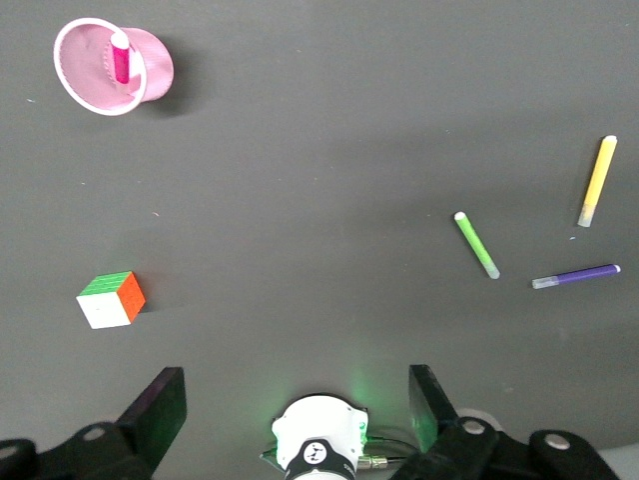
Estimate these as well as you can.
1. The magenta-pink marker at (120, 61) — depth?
~0.40 m
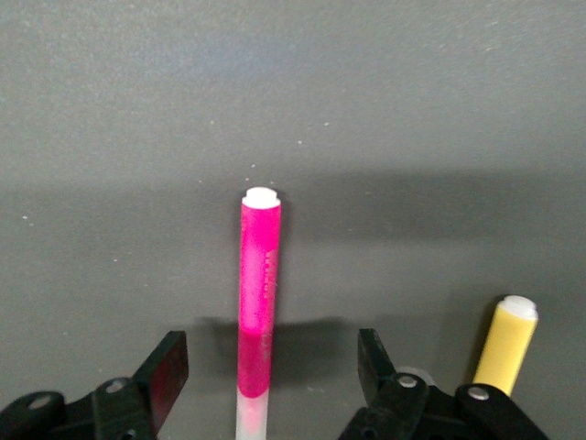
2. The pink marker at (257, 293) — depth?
~0.15 m
